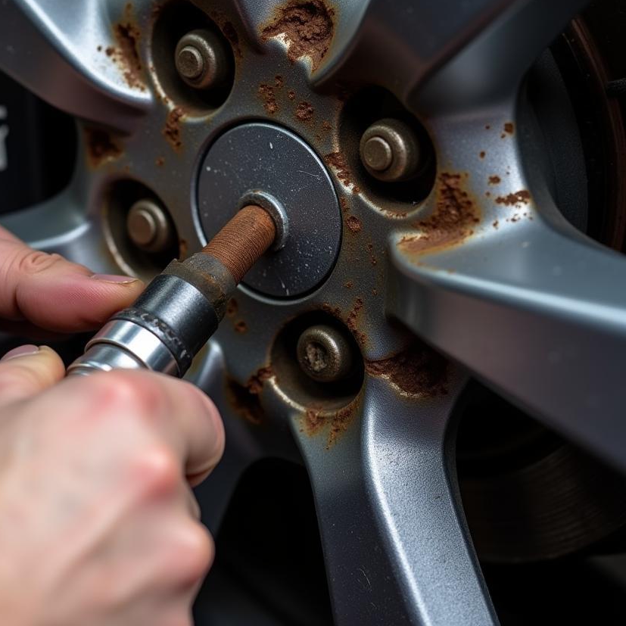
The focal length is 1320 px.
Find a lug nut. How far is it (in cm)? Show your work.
Location: (390, 151)
Endpoints: (372, 124), (408, 178)
Span in pixels = sqrt((408 - 372)^2 + (178 - 124)^2) = 65 px
Actual span: about 2.1 cm
Depth = focal length * actual span / span in pixels = 1320 * 2.1 / 65 = 42.6 cm
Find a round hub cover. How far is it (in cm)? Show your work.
Location: (289, 188)
Endpoints: (232, 129), (320, 282)
Span in pixels = sqrt((320 - 232)^2 + (282 - 129)^2) = 177 px
Actual span: about 6.3 cm
Depth = focal length * actual span / span in pixels = 1320 * 6.3 / 177 = 47.0 cm
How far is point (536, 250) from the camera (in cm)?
40.2
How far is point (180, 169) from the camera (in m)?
0.50
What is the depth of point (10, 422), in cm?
37.0
